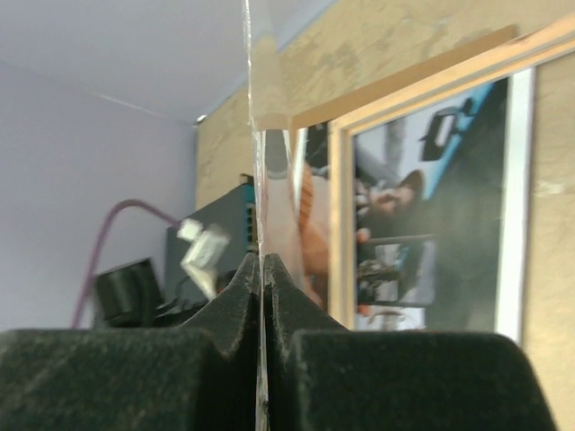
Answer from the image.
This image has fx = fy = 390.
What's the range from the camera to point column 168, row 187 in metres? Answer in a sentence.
I'd estimate 0.836 metres.
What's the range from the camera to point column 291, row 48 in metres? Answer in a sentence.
I'd estimate 0.625 metres.
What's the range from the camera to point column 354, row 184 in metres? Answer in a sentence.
I'd estimate 0.467 metres.
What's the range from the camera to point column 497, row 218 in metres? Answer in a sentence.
I'd estimate 0.337 metres.
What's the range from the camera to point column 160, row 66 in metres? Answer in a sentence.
I'd estimate 0.706 metres.
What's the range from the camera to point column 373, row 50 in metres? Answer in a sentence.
I'd estimate 0.484 metres.
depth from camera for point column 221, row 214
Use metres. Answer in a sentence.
Its depth is about 0.627 metres.
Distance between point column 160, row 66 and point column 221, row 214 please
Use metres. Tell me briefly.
Approximately 0.309 metres.
